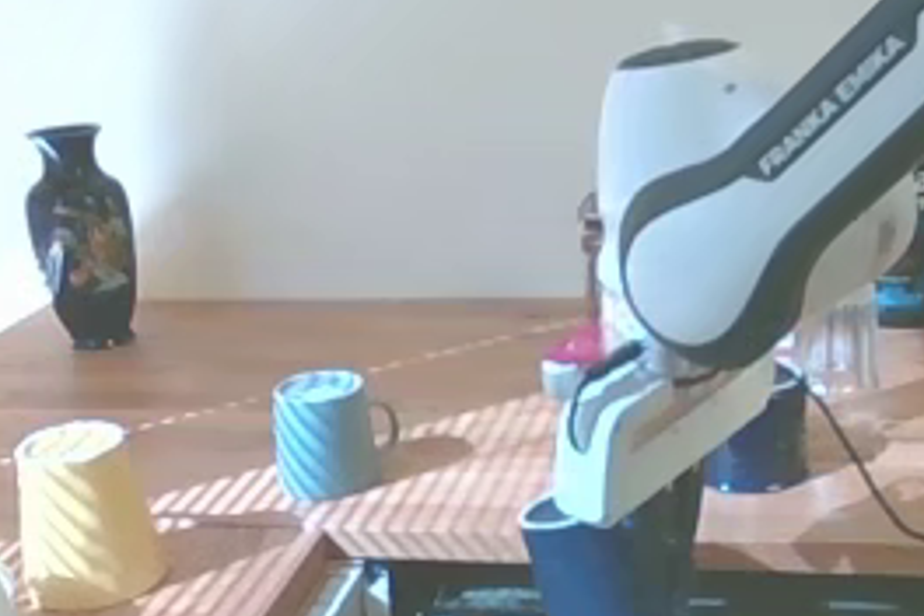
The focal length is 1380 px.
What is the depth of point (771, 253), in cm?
63.0
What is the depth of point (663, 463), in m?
0.834
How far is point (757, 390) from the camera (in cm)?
90.6
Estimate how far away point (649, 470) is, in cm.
82.4
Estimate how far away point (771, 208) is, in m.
0.623
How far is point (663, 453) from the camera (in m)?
0.831
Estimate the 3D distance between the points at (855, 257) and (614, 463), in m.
0.181
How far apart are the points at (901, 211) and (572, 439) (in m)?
0.212
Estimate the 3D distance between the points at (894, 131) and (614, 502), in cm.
28.8
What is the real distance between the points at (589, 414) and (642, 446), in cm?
4.7
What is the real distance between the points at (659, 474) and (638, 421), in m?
0.050
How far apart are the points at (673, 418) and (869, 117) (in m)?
0.279
